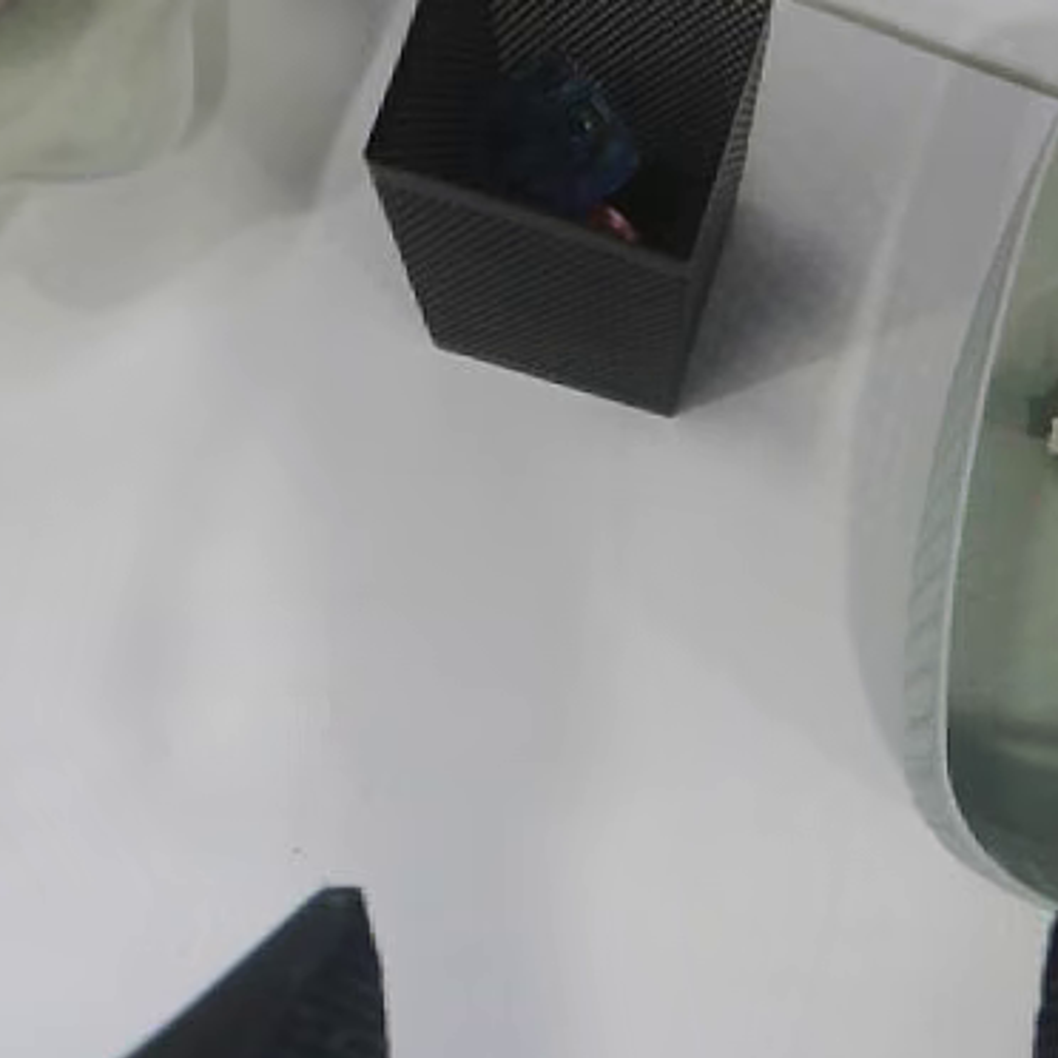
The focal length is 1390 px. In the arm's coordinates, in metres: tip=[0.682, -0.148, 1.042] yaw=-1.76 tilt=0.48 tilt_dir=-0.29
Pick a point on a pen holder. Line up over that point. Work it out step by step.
Pen holder: pixel (536, 291)
Where the gripper would land: (637, 770)
Error right in the image ≈ -0.025 m
Error up in the image ≈ 0.114 m
Image right, in the arm's axes = (cos(yaw), sin(yaw)) = (cos(-1.76), sin(-1.76)) = (-0.188, -0.982)
Image up, in the arm's axes = (-sin(yaw), cos(yaw)) = (0.982, -0.188)
Move = error right * image right + error up * image up = -0.025 * (-0.188, -0.982) + 0.114 * (0.982, -0.188) = (0.117, 0.003) m
New position = tip + move = (0.682, -0.148) + (0.117, 0.003) = (0.799, -0.145) m
Length of the move = sqrt(0.117^2 + 0.003^2) = 0.117 m
Lined up to begin with (within 0.02 m)? 0.117 >= 0.02, so no
